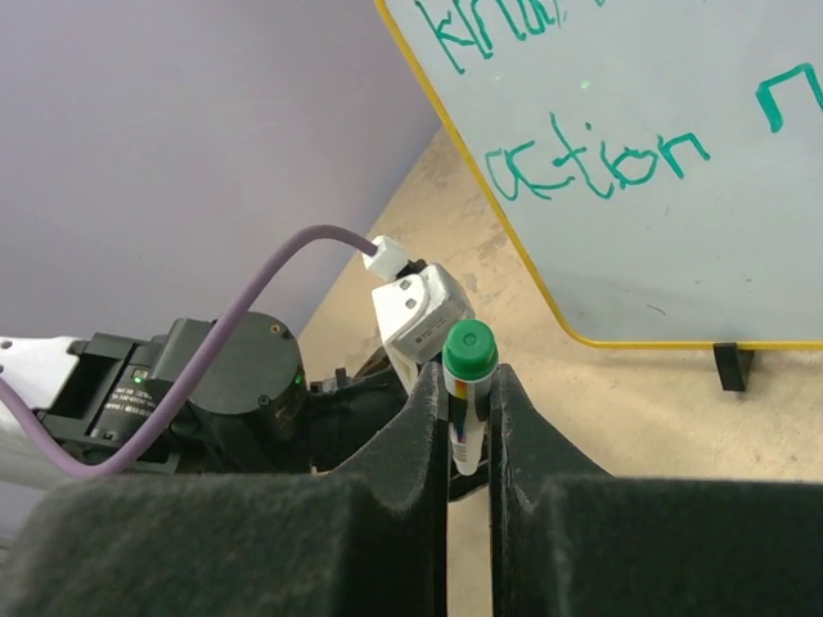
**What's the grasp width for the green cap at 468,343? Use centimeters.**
The green cap at 468,343: about 1.2 centimeters.

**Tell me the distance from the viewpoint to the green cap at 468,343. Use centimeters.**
Roughly 12.3 centimeters from the viewpoint.

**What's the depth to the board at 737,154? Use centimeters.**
Somewhere near 25.3 centimeters.

